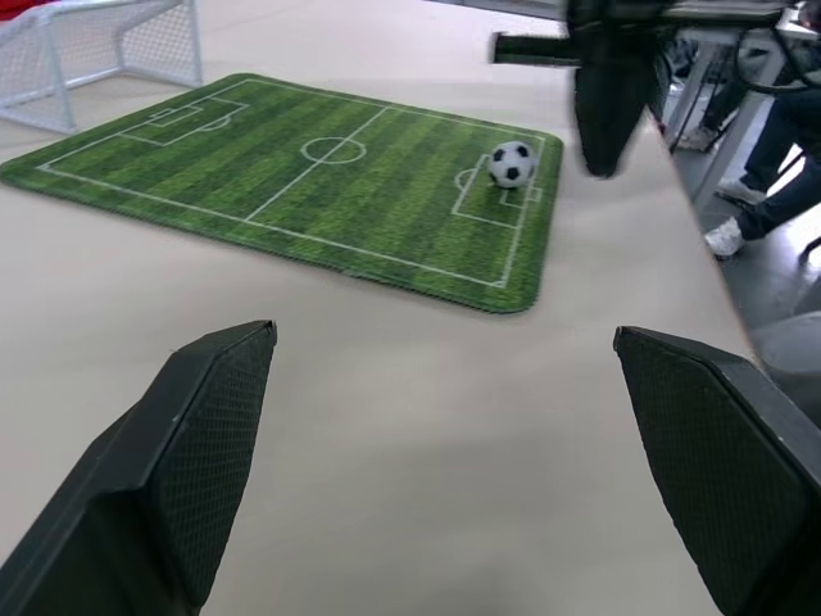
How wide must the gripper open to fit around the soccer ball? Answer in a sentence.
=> To fit around the soccer ball, the fingers should spread 22 mm.
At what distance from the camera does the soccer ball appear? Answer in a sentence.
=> The image puts the soccer ball at a depth of 237 mm.
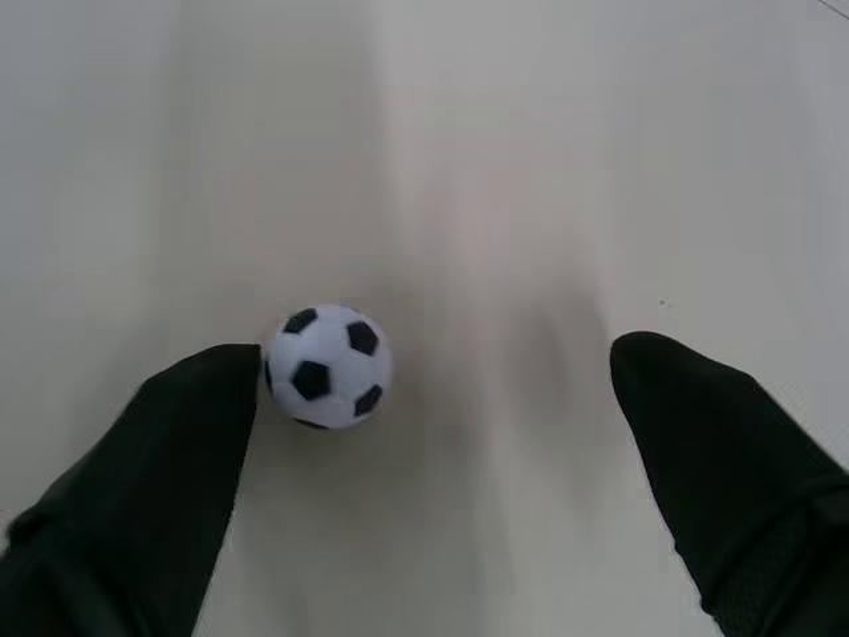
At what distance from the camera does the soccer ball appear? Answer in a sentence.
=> The image puts the soccer ball at a depth of 88 mm.
